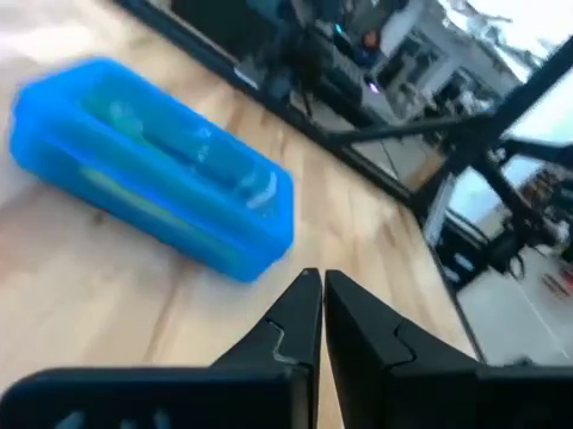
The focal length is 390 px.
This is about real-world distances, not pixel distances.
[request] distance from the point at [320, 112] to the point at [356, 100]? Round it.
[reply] 14 cm.
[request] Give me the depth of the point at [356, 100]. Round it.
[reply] 73 cm.
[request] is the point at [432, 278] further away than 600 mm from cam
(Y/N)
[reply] N.
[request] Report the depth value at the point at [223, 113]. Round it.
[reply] 45 cm.
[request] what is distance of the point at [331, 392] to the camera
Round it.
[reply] 25 cm.
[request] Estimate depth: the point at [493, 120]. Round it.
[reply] 60 cm.
